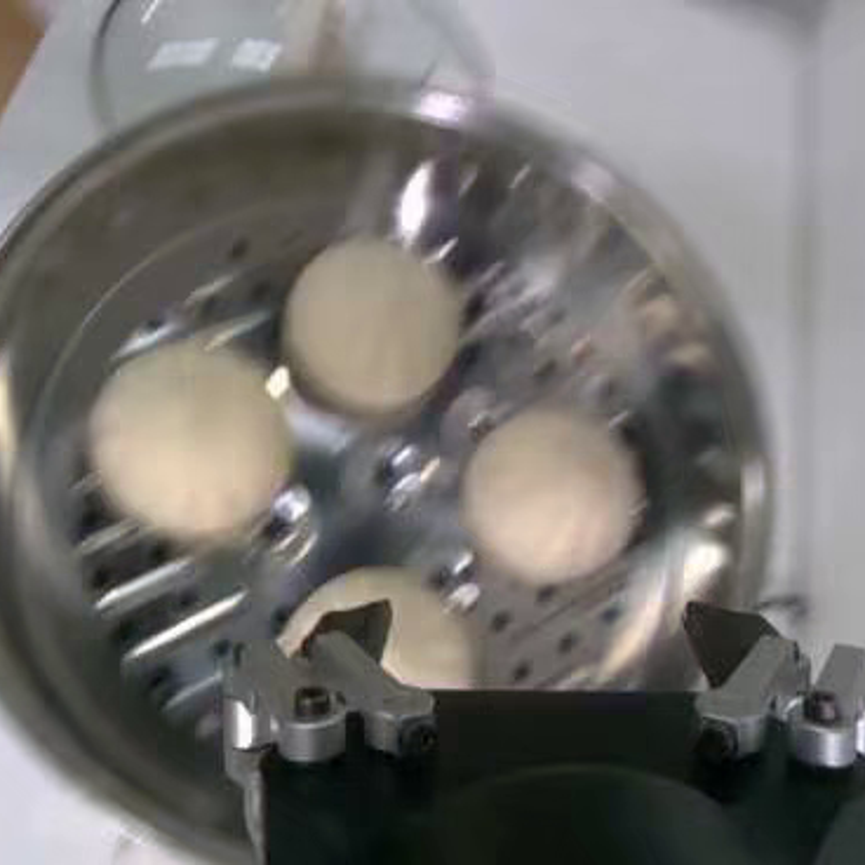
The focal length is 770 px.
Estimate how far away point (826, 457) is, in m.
0.559
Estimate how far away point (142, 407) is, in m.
0.281
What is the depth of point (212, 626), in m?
0.301
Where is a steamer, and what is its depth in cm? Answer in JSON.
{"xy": [22, 353], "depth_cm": 28.1}
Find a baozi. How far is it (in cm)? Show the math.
Location: (551, 492)
Opposite edges: (473, 534), (633, 454)
Size in the image = sqrt((633 - 473)**2 + (534 - 454)**2) = 179 px
Physical size ~ 7.5 cm
Distance = focal length * physical size / size in the image = 770 * 7.5 / 179 = 32.3 cm
